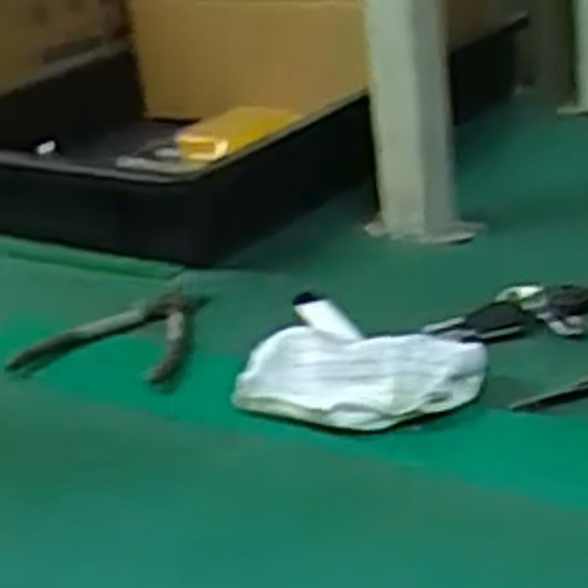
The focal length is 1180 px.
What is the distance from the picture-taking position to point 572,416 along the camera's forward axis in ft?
2.053

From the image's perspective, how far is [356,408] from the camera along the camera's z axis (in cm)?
62.4

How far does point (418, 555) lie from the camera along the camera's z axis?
51.2 cm

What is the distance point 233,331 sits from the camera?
0.770 meters

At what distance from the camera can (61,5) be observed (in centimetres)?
115.1

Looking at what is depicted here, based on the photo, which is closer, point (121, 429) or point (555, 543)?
point (555, 543)

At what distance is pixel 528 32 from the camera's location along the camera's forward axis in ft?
4.055

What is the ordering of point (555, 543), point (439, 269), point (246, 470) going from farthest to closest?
1. point (439, 269)
2. point (246, 470)
3. point (555, 543)

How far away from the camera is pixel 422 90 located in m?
0.864

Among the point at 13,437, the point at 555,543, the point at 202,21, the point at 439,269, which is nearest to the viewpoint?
the point at 555,543

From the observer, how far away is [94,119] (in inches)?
47.58

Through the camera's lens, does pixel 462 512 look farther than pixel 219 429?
No

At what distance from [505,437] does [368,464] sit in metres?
0.077

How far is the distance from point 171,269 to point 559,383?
1.120 ft

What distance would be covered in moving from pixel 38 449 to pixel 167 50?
67.8cm

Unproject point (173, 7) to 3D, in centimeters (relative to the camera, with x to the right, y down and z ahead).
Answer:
(-11.6, -27.6, 116.6)

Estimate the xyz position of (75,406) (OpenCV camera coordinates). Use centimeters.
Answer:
(-12.6, 6.5, 68.2)

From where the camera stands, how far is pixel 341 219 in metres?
0.939

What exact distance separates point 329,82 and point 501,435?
683mm

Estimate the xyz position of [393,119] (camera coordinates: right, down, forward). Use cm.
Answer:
(7.4, -12.8, 87.3)

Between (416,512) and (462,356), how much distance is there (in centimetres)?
12.4

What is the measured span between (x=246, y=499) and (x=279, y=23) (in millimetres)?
652

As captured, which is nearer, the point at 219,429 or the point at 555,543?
the point at 555,543
